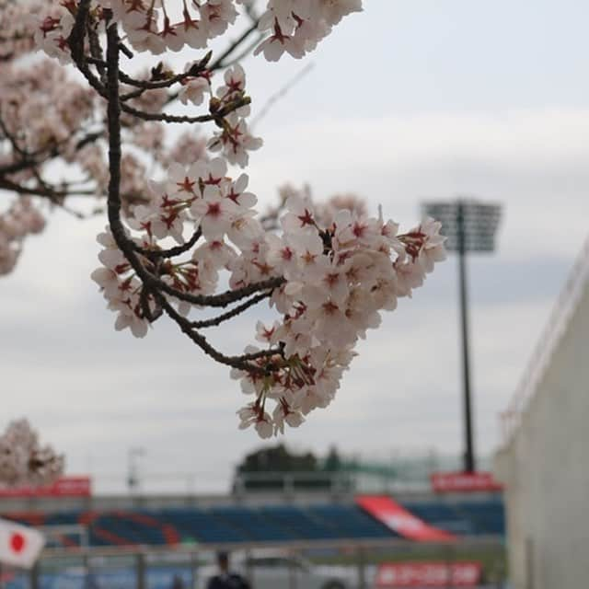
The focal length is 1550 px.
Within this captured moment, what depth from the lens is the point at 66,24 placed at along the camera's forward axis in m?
3.74

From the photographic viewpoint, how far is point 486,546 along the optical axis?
26406 millimetres

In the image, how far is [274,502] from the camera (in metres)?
63.8

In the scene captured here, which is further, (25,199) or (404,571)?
(404,571)

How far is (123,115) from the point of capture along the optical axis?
10664 mm

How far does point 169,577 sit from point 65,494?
129ft

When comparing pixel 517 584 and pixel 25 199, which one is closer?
pixel 25 199

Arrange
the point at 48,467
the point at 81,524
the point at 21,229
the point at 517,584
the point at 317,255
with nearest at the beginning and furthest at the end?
1. the point at 317,255
2. the point at 48,467
3. the point at 21,229
4. the point at 517,584
5. the point at 81,524

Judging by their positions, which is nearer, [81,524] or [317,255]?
[317,255]

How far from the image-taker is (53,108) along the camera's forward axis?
1052cm

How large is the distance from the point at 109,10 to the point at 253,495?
60937mm

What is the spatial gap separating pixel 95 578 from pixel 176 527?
139 ft

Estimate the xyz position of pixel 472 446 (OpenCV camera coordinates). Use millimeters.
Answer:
(7137, 6104, 62125)

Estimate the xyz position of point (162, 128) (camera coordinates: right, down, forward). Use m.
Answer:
(-1.03, -1.30, 12.10)

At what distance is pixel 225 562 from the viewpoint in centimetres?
1669

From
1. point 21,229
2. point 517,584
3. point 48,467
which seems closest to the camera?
point 48,467

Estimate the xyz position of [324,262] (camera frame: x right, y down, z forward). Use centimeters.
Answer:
(7, -7, 342)

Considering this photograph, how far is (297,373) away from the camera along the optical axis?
3953 millimetres

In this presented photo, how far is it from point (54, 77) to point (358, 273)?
878 cm

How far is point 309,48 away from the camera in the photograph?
12.1 feet

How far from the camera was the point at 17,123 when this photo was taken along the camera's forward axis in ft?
33.1

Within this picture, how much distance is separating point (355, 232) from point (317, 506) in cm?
6098

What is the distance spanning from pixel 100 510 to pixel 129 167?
52.2m
